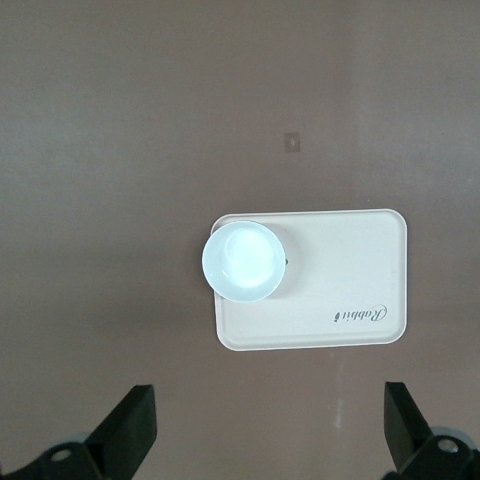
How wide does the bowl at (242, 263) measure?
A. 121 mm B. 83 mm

A. 121 mm

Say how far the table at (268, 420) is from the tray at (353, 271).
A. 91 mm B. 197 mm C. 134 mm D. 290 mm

D. 290 mm

